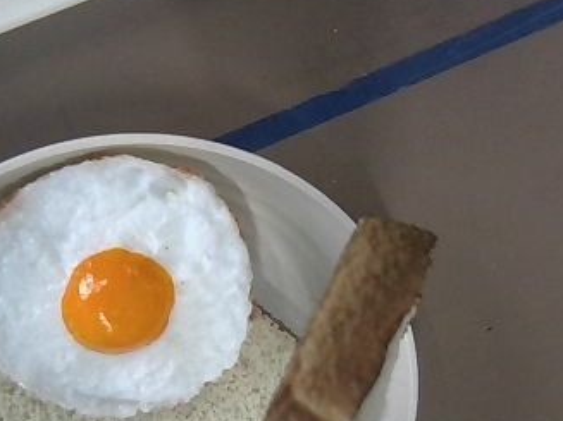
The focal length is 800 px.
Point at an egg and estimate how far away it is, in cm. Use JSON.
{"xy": [107, 284], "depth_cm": 25.0}
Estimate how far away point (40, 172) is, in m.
0.25
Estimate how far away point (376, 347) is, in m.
0.15
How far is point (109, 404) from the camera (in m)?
0.27
